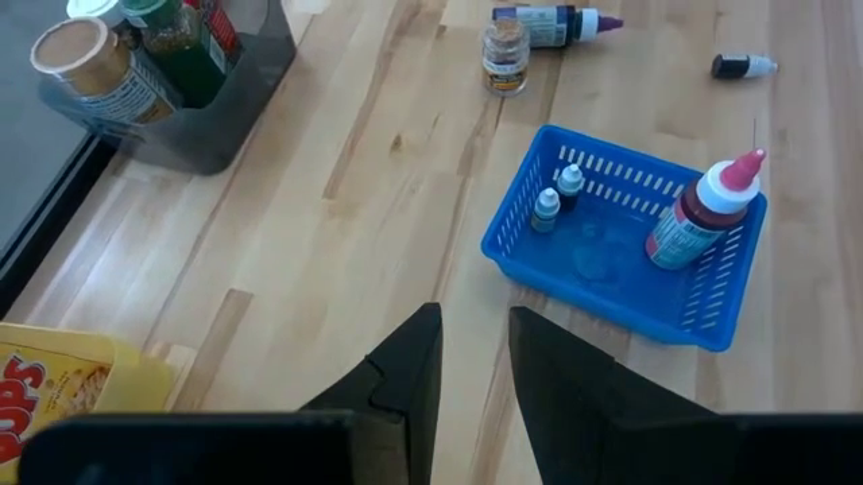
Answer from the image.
Tell me the gap between the fingertips and the red-capped squeeze bottle located at (700, 214). In cm, please. Tell me briefly. Answer: Right now, the red-capped squeeze bottle located at (700, 214) is 20.6 cm from the gripper tips.
